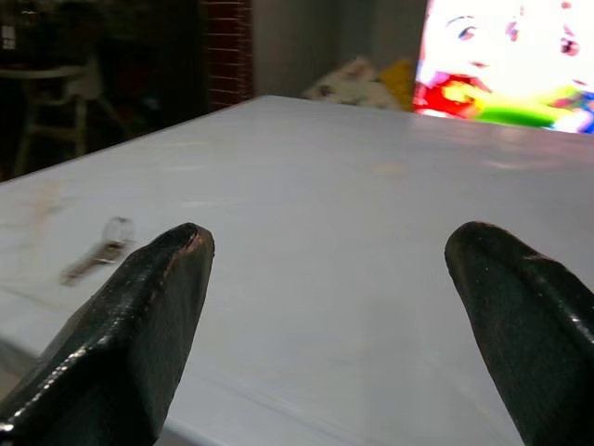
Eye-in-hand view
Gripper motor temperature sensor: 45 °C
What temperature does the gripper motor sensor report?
45 °C

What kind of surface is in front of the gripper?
a smooth white tabletop

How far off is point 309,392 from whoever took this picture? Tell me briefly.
I'd say 200 mm.

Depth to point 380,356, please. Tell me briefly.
The camera is 222 mm from point 380,356.

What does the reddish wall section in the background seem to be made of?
brick

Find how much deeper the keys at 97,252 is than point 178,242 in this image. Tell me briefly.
Around 227 mm, I think.

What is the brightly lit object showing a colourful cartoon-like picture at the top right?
screen

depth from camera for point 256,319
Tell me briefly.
It's about 247 mm away.

